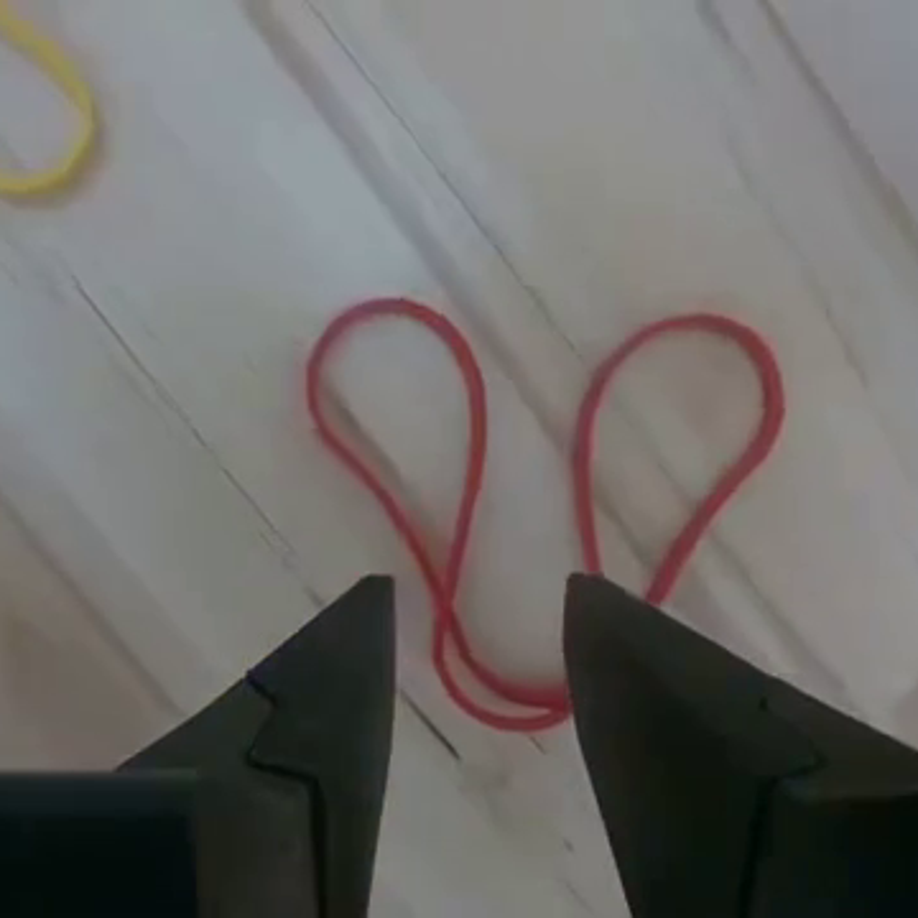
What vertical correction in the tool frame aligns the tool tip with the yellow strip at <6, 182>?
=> up: 2.0 inches
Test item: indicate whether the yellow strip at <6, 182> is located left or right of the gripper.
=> left
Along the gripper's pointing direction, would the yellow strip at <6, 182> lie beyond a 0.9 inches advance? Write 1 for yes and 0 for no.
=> 1
